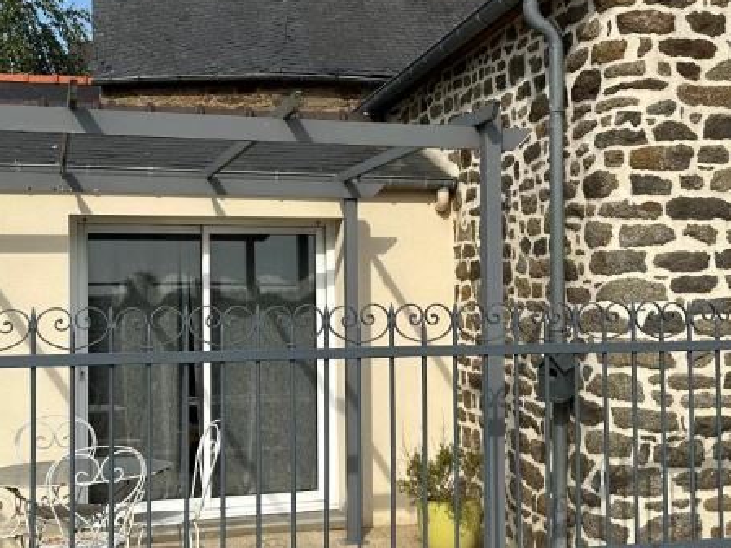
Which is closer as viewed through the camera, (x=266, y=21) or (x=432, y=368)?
(x=432, y=368)

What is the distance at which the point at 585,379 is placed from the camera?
619 centimetres

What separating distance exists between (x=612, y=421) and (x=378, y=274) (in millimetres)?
2599

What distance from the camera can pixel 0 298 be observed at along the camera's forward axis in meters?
7.71

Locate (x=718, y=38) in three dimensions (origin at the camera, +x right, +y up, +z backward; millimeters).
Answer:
(1902, 1271, -6134)

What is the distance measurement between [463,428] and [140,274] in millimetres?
2496

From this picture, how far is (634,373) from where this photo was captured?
4.61 meters

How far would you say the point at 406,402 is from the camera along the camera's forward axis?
8.06m

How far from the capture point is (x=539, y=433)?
22.2 ft

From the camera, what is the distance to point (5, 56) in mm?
28853

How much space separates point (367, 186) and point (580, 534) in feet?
12.0

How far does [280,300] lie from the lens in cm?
845

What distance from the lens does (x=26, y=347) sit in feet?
26.0

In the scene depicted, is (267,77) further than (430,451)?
Yes

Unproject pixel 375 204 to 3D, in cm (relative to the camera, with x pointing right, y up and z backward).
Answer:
(8, 50, -829)

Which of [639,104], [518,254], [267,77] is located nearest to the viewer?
[639,104]

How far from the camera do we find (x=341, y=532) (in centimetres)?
792

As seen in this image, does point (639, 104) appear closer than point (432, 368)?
Yes

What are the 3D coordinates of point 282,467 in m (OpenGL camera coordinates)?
(-0.59, -1.40, -8.39)

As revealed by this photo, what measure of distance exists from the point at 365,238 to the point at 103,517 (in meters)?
2.92

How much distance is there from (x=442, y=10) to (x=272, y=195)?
222 inches

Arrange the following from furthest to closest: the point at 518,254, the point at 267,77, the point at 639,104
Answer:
1. the point at 267,77
2. the point at 518,254
3. the point at 639,104

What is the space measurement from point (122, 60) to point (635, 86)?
6.69 metres
